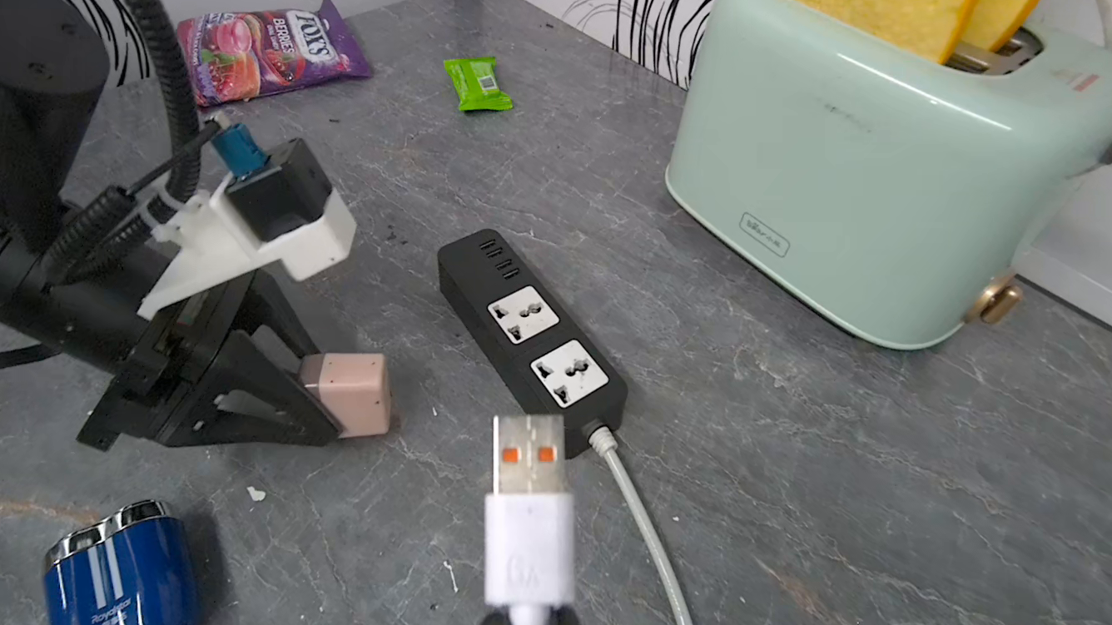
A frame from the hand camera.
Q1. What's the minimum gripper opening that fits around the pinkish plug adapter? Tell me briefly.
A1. Measured across, the pinkish plug adapter comes to 3.9 centimetres.

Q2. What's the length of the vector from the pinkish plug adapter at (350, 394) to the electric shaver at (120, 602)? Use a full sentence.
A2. A straight line from the pinkish plug adapter to the electric shaver would be 12.5 centimetres long.

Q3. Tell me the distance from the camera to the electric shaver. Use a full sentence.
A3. Looking through the camera, the electric shaver is about 24.1 centimetres away.

